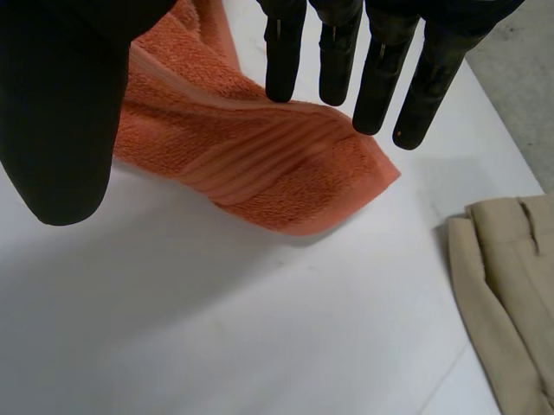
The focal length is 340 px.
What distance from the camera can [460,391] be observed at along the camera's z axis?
0.871 feet

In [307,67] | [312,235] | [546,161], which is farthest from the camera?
[546,161]

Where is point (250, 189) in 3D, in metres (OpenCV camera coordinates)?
(-0.014, -0.009, 0.201)

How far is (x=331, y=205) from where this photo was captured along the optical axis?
0.691 ft

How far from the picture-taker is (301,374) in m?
0.196

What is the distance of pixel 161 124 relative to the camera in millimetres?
186

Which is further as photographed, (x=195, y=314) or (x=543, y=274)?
(x=543, y=274)

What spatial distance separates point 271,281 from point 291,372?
2.06 inches

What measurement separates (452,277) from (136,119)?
294 mm

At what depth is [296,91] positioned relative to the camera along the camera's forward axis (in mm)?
293

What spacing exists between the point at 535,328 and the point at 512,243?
0.224 ft

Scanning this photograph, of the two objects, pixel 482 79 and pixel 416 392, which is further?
pixel 482 79

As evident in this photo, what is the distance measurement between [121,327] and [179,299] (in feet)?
0.098

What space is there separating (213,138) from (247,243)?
0.216 feet

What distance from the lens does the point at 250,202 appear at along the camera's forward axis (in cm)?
20.4

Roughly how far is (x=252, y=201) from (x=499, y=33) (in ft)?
2.056

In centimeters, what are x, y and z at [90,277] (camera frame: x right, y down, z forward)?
(-8.5, 3.4, 15.7)

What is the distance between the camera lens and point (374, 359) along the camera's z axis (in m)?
0.229

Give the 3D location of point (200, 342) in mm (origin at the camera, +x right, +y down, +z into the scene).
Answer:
(-37, 70, 173)

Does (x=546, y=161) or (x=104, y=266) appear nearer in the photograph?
(x=104, y=266)

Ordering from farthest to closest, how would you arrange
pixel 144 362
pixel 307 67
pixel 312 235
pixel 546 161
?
pixel 546 161 → pixel 307 67 → pixel 312 235 → pixel 144 362

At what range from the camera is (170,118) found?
18.6 cm

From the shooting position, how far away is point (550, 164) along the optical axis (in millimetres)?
579
